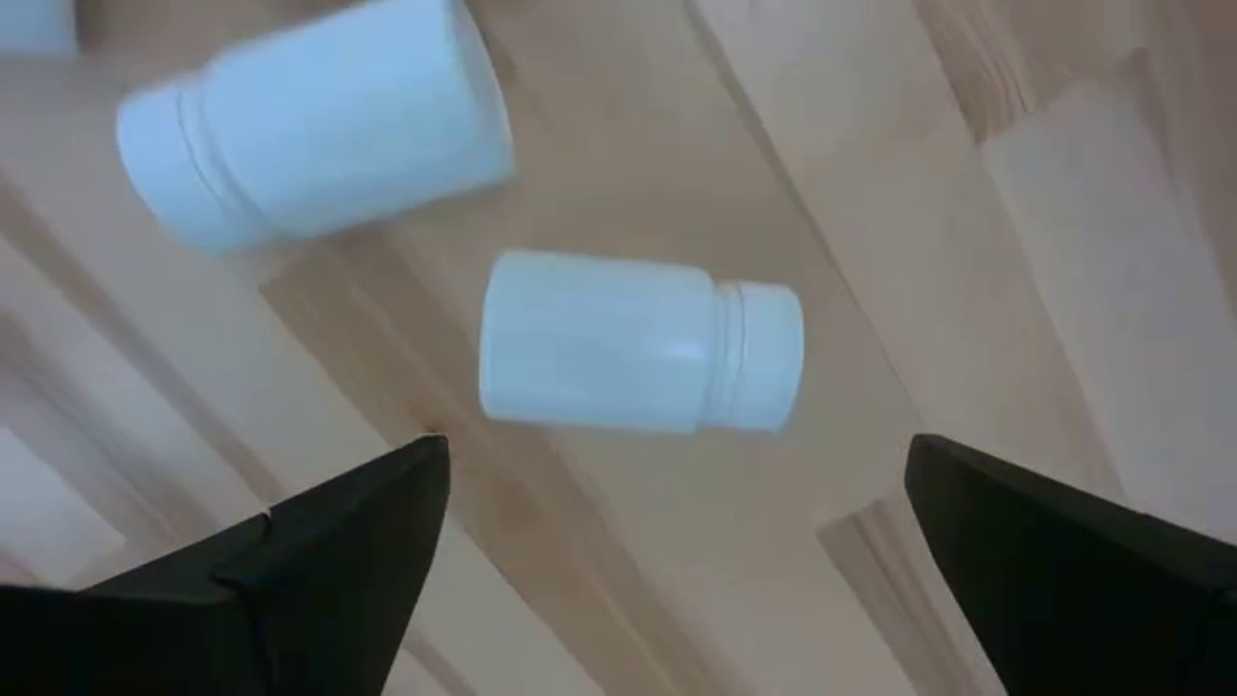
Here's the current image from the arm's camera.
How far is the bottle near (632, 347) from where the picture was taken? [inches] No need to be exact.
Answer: The depth is 5 in.
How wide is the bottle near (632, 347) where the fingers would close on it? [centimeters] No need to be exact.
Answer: My estimate is 4 cm.
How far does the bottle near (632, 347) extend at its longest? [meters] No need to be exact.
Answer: 0.07 m or so.
